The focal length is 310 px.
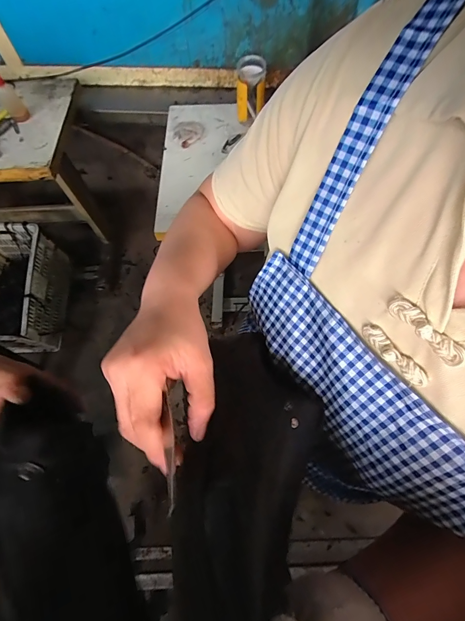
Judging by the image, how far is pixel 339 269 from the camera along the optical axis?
231mm

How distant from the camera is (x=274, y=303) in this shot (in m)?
0.283

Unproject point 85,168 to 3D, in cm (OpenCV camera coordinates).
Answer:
(-106.0, -102.3, 223.1)

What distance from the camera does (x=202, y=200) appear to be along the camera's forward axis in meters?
0.384

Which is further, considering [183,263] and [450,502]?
[183,263]

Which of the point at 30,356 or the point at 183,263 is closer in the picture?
the point at 183,263

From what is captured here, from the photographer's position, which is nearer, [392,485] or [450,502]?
[450,502]

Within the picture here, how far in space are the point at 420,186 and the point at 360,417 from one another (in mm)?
168

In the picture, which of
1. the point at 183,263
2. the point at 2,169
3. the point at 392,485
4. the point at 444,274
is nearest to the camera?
the point at 444,274

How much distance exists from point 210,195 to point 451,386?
12.98 inches

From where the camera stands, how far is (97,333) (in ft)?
5.460

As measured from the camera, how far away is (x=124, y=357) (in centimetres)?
21.4

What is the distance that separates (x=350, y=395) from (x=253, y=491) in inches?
4.04

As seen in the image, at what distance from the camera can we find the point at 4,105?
1.105m

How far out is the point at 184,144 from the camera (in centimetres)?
101.7

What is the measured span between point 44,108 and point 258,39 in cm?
78.6

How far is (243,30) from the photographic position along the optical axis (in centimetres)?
104.6

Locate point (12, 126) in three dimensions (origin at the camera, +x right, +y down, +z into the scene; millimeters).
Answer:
(-769, -642, 1082)

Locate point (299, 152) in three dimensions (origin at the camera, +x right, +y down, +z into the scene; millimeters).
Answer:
(51, -121, 236)

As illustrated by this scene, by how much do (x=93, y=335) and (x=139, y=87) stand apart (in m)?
1.188

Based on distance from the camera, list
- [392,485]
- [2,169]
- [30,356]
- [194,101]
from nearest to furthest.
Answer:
[392,485]
[2,169]
[194,101]
[30,356]

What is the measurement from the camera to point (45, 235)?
1.544m

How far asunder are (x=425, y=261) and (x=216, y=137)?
1027 mm
